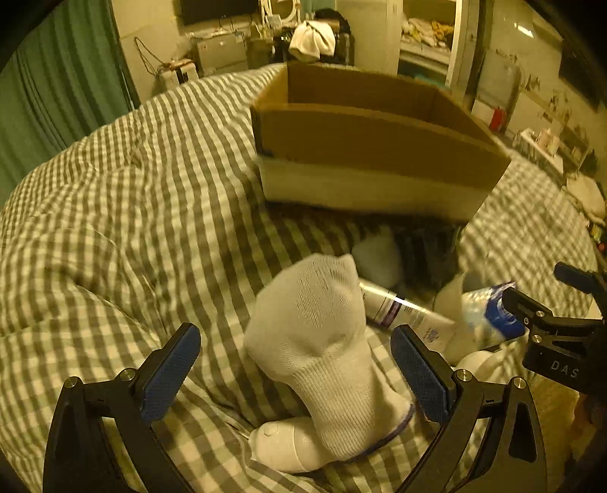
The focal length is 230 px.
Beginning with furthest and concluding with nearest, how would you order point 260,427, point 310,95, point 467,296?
point 310,95 > point 467,296 > point 260,427

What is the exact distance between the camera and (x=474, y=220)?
221 mm

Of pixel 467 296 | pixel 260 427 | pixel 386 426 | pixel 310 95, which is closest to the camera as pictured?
pixel 386 426

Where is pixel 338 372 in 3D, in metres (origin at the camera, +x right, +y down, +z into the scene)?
(0.023, 0.059, 0.111)

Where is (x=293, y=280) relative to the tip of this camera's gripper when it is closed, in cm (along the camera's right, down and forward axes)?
(0.0, -2.3, 0.8)

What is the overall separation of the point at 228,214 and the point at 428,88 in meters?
0.32

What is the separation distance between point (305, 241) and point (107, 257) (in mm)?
208

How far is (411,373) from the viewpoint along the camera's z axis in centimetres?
8.4

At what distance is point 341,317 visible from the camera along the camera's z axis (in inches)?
4.70

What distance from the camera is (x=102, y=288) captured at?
0.17m

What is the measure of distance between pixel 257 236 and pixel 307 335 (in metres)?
0.11

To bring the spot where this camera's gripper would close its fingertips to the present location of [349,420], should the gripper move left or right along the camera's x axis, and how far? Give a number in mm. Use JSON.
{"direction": "right", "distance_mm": 29}

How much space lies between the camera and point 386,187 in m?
0.17

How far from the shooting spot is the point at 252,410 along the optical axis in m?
0.15

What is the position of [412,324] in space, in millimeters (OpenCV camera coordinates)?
(88, 49, 155)

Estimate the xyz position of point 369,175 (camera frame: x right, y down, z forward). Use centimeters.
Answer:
(5.7, -6.4, 16.3)

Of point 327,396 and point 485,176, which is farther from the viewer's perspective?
point 485,176

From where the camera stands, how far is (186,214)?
0.719 feet

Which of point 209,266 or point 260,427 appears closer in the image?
point 260,427

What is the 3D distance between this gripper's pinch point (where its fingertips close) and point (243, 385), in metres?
0.07

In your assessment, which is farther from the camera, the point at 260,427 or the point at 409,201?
the point at 409,201

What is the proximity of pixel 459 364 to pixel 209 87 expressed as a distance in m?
0.61

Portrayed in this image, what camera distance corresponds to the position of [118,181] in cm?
24.5

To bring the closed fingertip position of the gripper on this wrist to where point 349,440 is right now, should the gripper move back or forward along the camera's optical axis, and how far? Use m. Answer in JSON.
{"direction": "back", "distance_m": 0.034}

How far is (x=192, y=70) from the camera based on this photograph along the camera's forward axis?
1.22 metres

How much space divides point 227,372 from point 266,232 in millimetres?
125

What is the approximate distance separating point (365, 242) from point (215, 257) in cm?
13.5
